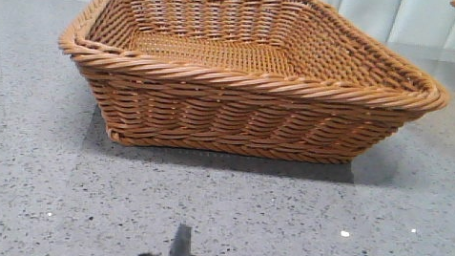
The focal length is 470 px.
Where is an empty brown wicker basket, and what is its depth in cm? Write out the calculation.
Position in the image: (247, 102)
Edges: (66, 54), (445, 89)
Span in the image = √((445 - 66)² + (89 - 54)²) = 381 px
Physical span ≈ 22.8 cm
Depth = focal length × physical span / span in the image = 470 × 22.8 / 381 = 28.1 cm
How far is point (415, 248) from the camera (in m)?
0.254
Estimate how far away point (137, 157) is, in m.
0.304
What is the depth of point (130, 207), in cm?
25.3
